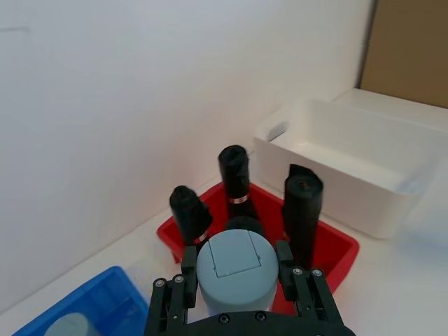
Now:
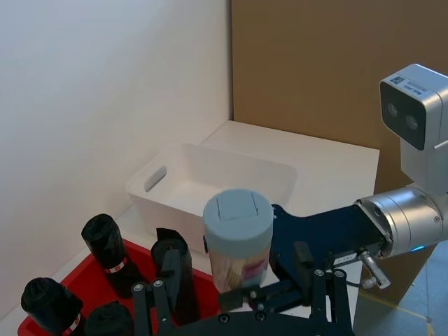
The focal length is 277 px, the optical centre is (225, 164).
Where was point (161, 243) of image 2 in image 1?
[294, 177]
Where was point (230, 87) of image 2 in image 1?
[363, 50]
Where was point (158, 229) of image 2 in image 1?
[292, 165]
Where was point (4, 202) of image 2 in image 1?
[155, 125]
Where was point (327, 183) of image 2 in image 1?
out of view
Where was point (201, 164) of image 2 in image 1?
[325, 124]
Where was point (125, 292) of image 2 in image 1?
hidden
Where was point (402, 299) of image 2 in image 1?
out of view
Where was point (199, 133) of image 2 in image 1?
[322, 97]
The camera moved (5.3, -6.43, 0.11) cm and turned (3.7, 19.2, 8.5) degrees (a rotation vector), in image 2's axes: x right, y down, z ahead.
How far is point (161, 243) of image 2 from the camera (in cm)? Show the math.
In image 1: (294, 177)
Lens distortion: small
With the camera's turn undone = (294, 177) rotated by (-3.7, -19.2, -8.5) degrees = (203, 191)
Shift in y = 191 - 243 = -52 px
Pixels from centre = 191 - 164 = 27 px
Depth = (focal length * move down - pixels from centre * move ahead) / shift = (277 * (-6.43) - 27 * 0.11) / (-52) = (-1781.11 - 2.97) / (-52) = -1784.08 / (-52) = 34.3 cm
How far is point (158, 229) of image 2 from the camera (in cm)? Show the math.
In image 1: (292, 165)
Lens distortion: small
With the camera's turn undone = (292, 165) rotated by (-3.7, -19.2, -8.5) degrees = (199, 180)
Shift in y = 180 - 229 = -49 px
Pixels from centre = 180 - 164 = 16 px
Depth = (focal length * move down - pixels from centre * move ahead) / shift = (277 * (-6.43) - 16 * 0.11) / (-49) = (-1781.11 - 1.76) / (-49) = -1782.87 / (-49) = 36.4 cm
